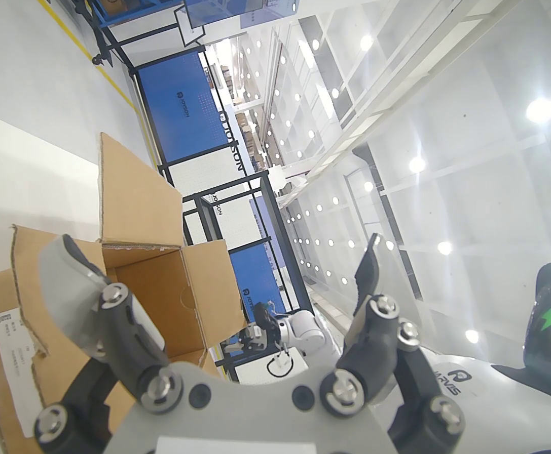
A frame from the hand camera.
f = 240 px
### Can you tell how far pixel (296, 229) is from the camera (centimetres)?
The depth is 699.7 centimetres.

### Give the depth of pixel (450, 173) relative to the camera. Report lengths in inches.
Its depth is about 169.0 inches.

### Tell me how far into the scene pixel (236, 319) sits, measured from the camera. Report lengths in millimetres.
Approximately 579 millimetres.

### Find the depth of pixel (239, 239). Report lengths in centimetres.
Around 330.1 centimetres.

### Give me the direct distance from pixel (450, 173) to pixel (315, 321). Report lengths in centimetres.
About 474.1 centimetres apart.

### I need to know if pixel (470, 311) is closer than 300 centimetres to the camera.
Nope.

